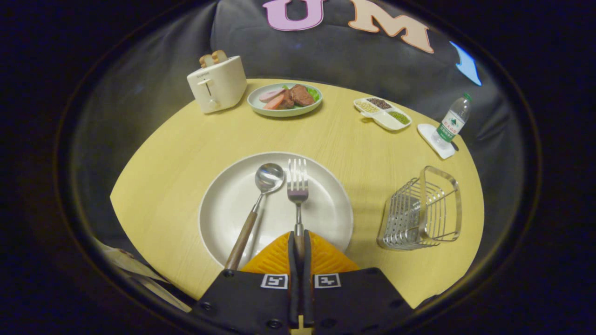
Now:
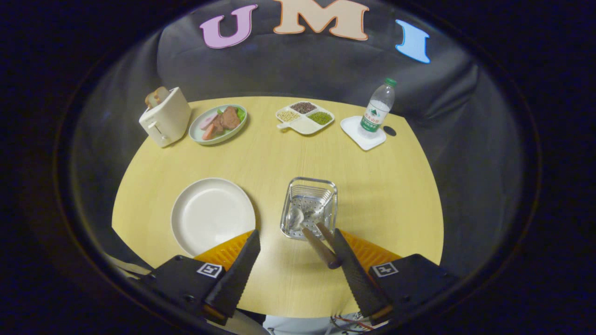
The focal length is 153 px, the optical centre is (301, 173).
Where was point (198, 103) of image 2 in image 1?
[252, 80]
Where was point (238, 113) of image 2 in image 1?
[310, 93]
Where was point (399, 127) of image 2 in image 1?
[459, 143]
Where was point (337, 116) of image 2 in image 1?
[412, 119]
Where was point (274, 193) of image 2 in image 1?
[365, 187]
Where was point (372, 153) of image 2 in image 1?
[446, 163]
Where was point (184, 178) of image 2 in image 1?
[232, 150]
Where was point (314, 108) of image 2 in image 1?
[389, 106]
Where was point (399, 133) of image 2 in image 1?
[460, 150]
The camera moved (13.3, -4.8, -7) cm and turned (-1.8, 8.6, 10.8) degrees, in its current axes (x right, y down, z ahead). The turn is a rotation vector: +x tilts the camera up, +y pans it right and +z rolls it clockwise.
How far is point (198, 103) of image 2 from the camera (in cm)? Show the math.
In image 1: (252, 80)
Lens distortion: too large to triangulate
Depth: about 56.1 cm
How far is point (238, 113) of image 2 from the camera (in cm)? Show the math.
In image 1: (310, 93)
Lens distortion: too large to triangulate
Depth: about 46.0 cm
